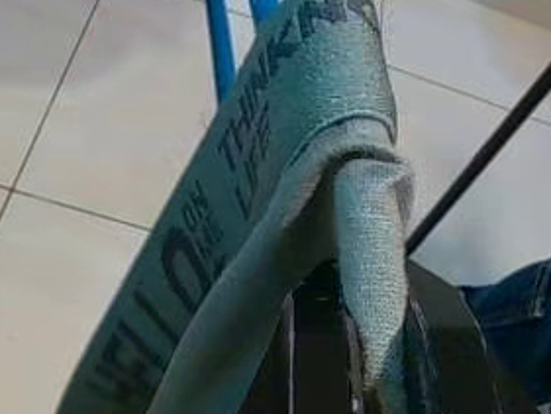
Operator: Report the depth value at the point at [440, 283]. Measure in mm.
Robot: Approximately 88mm.
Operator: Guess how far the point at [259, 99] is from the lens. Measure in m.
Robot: Estimated at 0.120m.
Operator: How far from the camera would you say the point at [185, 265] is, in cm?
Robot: 16.6cm from the camera.
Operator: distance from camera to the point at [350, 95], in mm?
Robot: 106mm.
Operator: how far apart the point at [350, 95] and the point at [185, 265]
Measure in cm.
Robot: Roughly 7.1cm in a straight line.
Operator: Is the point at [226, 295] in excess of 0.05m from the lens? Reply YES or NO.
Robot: YES.
